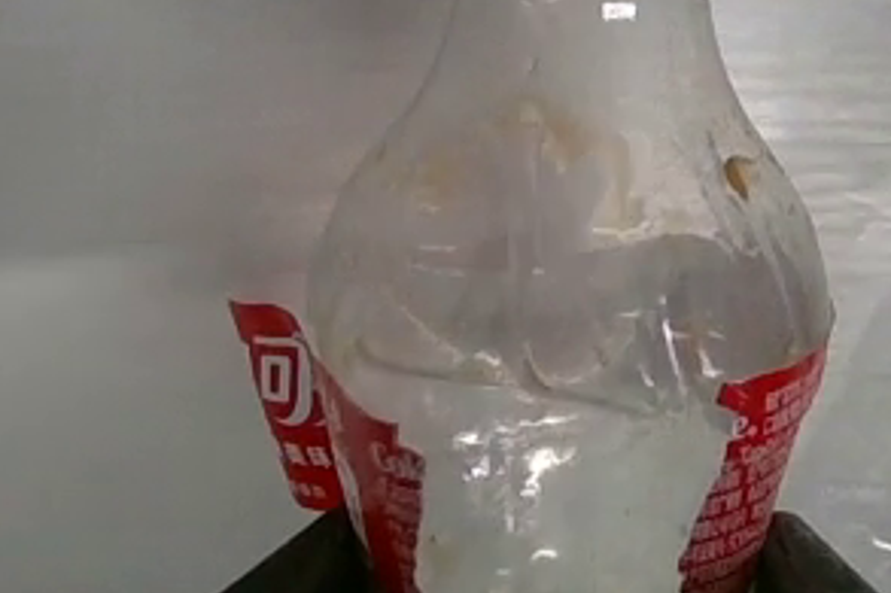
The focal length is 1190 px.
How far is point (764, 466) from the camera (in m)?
0.12
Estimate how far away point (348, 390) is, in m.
0.11
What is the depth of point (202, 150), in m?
0.17
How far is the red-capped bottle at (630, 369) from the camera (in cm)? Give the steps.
Physical size ≈ 4.8 cm
Endpoints: (317, 369), (819, 369)
Apparent size = 819 - 317 = 502 px
Depth = focal length × physical size / apparent size = 1190 × 4.8 / 502 = 11.4 cm
